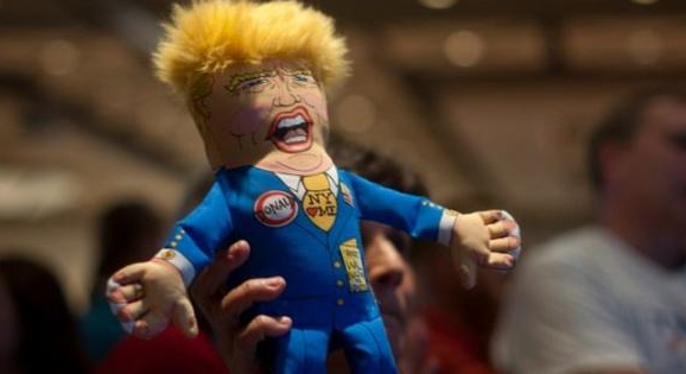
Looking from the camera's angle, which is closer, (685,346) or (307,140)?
(307,140)

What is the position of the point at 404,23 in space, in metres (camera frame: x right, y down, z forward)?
(0.38, -1.02, 8.34)

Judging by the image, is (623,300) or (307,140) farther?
(623,300)

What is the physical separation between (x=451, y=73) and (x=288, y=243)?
8.70m

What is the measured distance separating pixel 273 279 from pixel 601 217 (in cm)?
202

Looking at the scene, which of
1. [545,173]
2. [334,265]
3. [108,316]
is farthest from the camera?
[545,173]

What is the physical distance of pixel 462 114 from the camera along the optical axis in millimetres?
11181

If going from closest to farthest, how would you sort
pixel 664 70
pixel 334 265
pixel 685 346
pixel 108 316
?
1. pixel 334 265
2. pixel 685 346
3. pixel 108 316
4. pixel 664 70

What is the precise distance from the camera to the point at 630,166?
3195mm

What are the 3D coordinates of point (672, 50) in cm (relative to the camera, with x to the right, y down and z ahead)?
(222, -92, 900)

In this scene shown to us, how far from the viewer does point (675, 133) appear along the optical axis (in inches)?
124

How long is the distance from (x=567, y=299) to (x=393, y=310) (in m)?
1.12

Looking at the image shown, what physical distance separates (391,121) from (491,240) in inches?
389

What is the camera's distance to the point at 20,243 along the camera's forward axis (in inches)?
702

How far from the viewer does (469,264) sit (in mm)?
1443

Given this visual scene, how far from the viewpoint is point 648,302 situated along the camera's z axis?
2.89 metres

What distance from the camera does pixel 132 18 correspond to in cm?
804

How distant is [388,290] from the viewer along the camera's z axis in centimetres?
186

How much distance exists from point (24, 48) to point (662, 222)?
23.5 ft

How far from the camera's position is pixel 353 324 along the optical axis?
4.69 ft

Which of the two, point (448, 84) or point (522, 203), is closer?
point (448, 84)

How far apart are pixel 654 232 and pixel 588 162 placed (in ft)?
1.45

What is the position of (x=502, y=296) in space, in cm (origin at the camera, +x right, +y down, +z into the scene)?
(46, 31, 384)
